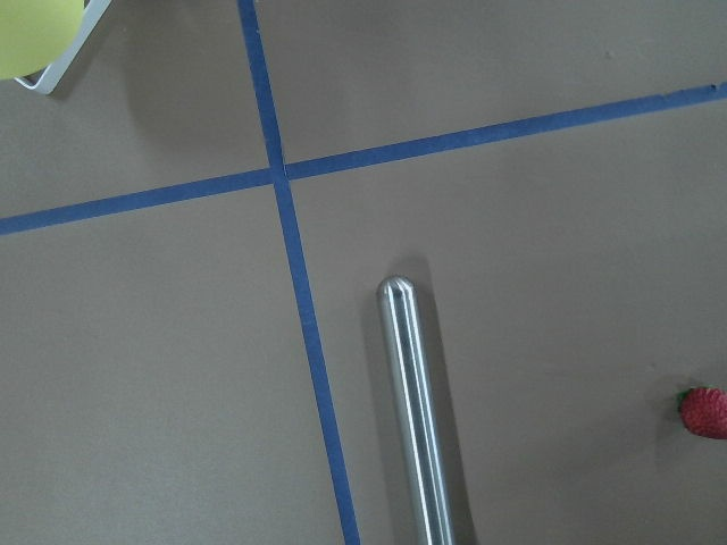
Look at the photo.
Would point (489, 170) be more than 0.2 meters from the camera in this shot? True or false? true
how far away is point (385, 177) from the camera in this shot
Give it in meters. Digits only. 0.317
Can you measure point (459, 519) to point (411, 25)? Give it in meters. Digits only. 0.305
Give me the depth of point (667, 137). Give it in meters. Digits only. 0.313
